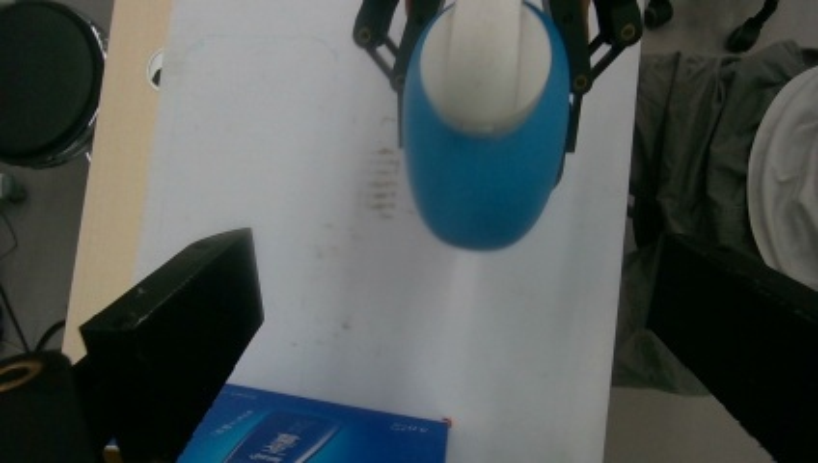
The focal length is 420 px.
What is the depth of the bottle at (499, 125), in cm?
13.3
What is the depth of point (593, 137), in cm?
40.7
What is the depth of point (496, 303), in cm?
40.7
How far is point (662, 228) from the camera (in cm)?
52.2
